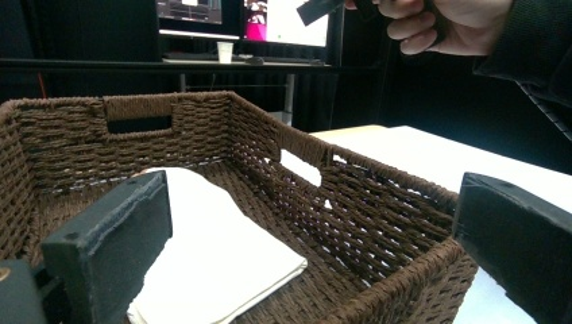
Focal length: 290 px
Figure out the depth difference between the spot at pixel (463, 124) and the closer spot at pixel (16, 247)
0.762 m
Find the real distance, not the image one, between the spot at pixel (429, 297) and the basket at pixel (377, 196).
0.105 m
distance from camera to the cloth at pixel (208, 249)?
0.275 m
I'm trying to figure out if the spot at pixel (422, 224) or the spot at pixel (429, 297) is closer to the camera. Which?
the spot at pixel (429, 297)
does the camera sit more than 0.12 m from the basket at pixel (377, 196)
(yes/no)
yes
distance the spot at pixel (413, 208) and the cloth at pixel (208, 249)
0.184 m
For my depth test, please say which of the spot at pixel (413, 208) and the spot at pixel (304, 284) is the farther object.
the spot at pixel (304, 284)
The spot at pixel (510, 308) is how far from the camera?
0.256 m
